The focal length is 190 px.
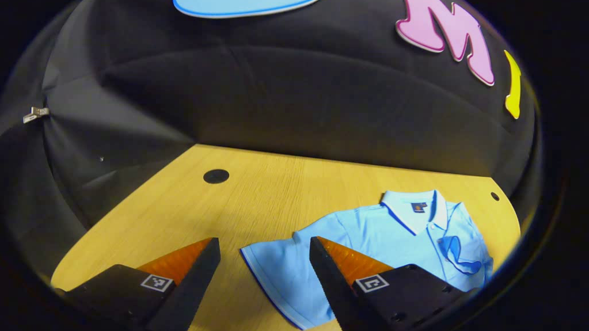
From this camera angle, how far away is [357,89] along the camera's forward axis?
295mm

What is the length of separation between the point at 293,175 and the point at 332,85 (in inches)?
8.27

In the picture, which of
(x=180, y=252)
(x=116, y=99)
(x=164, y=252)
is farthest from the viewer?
(x=116, y=99)

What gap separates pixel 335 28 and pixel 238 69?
19.3 cm

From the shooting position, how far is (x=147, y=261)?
14.2 centimetres

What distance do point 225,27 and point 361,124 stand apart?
0.331m

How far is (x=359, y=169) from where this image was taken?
1.355ft

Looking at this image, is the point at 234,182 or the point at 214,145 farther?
the point at 214,145

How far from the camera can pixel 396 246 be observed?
0.219 metres

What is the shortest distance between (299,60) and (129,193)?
575 millimetres

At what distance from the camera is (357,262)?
10.4cm

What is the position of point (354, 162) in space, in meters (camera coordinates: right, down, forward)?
(0.150, -0.007, 0.437)

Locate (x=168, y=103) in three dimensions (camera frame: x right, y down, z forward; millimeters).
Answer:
(-283, -162, 326)

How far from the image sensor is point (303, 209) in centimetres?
28.5

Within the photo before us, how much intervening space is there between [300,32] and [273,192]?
12.36 inches

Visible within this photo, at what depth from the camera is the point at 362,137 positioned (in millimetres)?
377

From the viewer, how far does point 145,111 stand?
323mm

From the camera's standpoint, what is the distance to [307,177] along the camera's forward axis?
0.367 meters

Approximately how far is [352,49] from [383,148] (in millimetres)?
253

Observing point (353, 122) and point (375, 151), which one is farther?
point (375, 151)

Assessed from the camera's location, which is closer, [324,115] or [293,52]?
[293,52]

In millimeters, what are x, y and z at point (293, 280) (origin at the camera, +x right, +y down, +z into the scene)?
(6, 149, 173)

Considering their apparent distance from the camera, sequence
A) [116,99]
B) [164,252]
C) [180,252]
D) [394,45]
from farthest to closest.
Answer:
[116,99] → [394,45] → [164,252] → [180,252]
